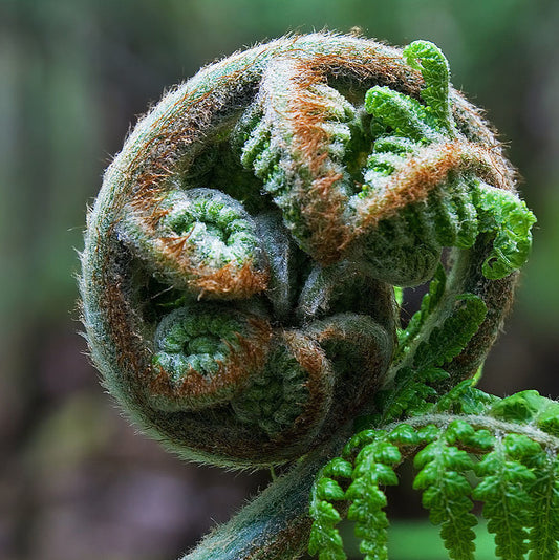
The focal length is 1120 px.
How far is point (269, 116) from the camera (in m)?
0.13
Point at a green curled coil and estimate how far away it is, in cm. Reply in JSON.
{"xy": [298, 248], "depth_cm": 13.5}
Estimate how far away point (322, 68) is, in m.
0.14
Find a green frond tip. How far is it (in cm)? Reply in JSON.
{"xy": [503, 230], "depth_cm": 13.1}
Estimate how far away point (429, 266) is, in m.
0.13
